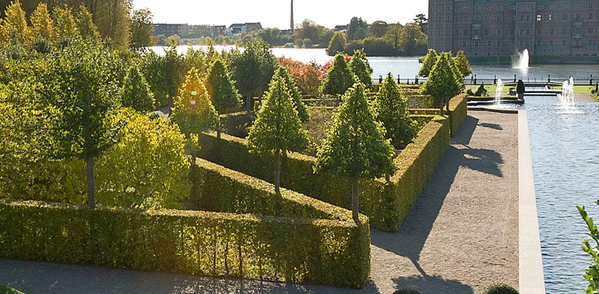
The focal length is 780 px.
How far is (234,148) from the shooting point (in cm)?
2902

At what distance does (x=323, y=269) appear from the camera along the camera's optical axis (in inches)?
623

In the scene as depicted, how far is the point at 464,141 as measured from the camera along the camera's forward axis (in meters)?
38.2

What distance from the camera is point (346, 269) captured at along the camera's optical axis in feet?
51.6

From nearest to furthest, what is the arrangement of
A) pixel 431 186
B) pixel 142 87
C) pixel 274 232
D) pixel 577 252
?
pixel 274 232 → pixel 577 252 → pixel 431 186 → pixel 142 87

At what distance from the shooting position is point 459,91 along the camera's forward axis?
140 ft

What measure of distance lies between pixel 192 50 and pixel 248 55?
749cm

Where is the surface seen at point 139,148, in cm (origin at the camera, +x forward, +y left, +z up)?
(1895, 399, -3)

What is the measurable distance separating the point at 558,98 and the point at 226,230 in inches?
2026

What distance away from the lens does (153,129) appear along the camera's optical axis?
19.8m

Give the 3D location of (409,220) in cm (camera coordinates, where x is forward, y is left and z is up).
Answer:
(2193, -298, -203)

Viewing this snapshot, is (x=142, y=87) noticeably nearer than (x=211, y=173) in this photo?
No

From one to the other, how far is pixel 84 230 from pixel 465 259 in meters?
8.53

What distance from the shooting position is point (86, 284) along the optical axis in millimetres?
15348

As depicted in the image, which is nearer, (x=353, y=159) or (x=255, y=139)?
(x=353, y=159)

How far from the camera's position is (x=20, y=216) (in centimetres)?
1679

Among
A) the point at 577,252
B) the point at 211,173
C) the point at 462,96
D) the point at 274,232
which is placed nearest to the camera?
the point at 274,232

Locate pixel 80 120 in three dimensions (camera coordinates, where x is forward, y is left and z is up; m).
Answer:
(16.89, 4.88, 0.61)

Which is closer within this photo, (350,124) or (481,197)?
(350,124)

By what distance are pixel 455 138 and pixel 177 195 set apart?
22790 millimetres

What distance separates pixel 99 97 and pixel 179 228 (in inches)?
139

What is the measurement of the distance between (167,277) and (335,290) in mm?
3503

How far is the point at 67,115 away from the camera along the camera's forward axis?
1682 cm
